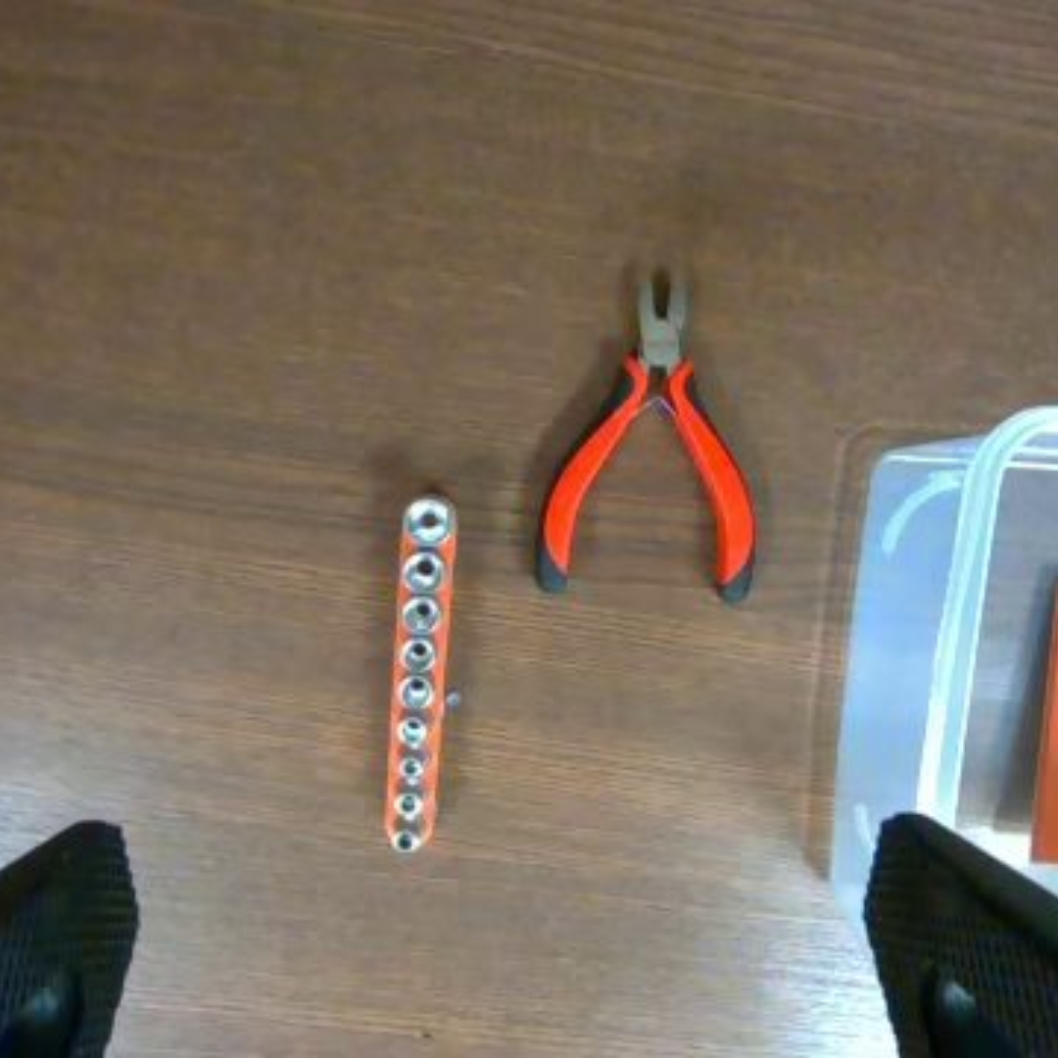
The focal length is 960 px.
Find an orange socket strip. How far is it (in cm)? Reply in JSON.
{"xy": [430, 542], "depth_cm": 31.0}
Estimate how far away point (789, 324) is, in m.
0.325
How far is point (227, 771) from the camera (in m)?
0.335
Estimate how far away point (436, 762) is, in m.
0.325
